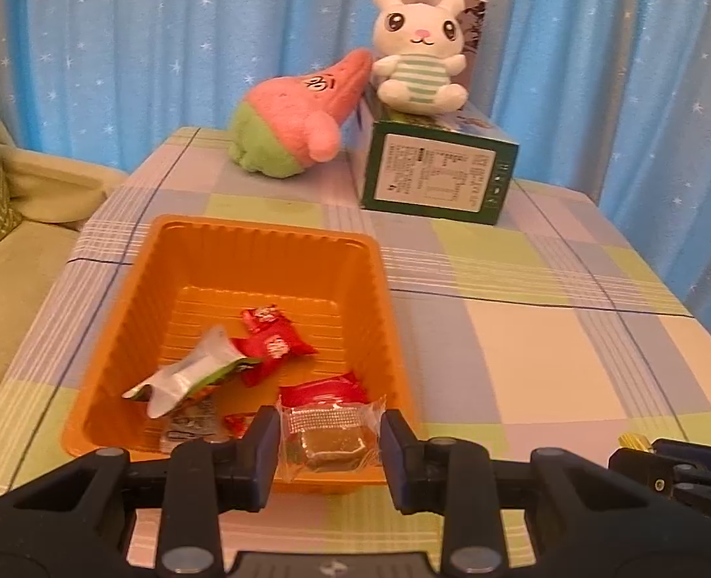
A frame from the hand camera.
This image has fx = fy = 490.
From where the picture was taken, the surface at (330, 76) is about 70 cm away.
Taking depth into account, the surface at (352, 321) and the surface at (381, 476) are 19 cm apart.
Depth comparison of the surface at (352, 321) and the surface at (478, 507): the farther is the surface at (352, 321).
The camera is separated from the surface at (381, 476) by 26 cm.
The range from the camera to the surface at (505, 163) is 65 cm.
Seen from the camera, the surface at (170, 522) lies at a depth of 7 cm.
